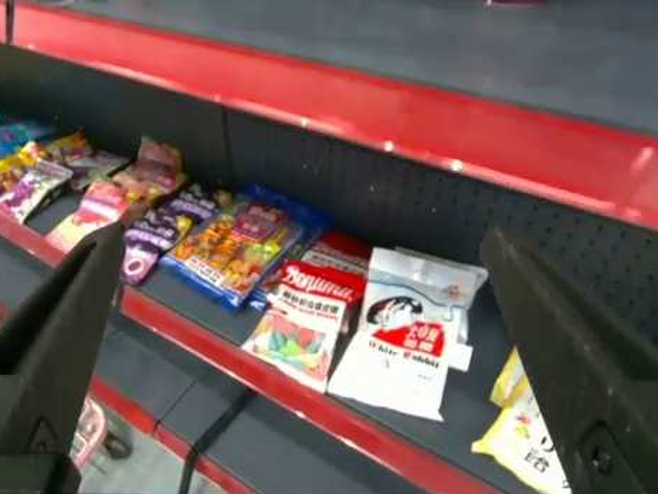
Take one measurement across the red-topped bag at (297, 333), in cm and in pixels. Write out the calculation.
Physical span ≈ 16.3 cm
Endpoints: (283, 370), (323, 267)
Apparent span = √((323 − 283)² + (370 − 267)²) = 110 px
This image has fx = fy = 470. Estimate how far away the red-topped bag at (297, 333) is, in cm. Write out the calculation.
Depth = focal length × physical span / apparent span = 470 × 16.3 / 110 = 69.6 cm
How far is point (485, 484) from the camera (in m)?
0.519
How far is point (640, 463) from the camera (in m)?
0.071
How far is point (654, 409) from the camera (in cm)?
7.2
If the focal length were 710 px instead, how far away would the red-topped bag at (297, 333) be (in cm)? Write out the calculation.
Depth = focal length × physical span / apparent span = 710 × 16.3 / 110 = 105.2 cm
